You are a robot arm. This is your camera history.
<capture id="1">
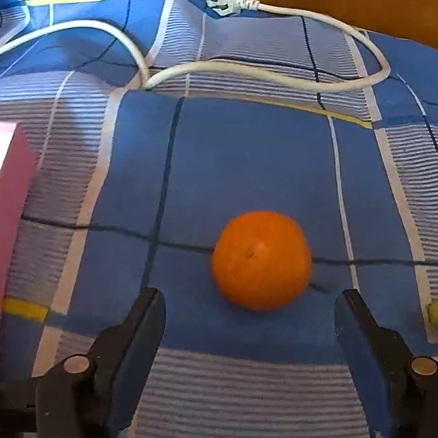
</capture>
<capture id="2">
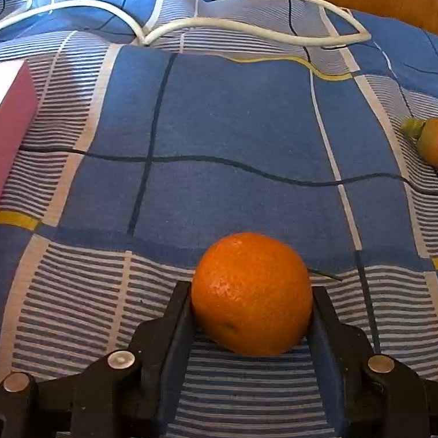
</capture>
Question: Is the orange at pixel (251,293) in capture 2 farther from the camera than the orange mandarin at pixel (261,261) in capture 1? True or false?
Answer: false

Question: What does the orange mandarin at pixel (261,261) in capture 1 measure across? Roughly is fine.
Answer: 39 mm

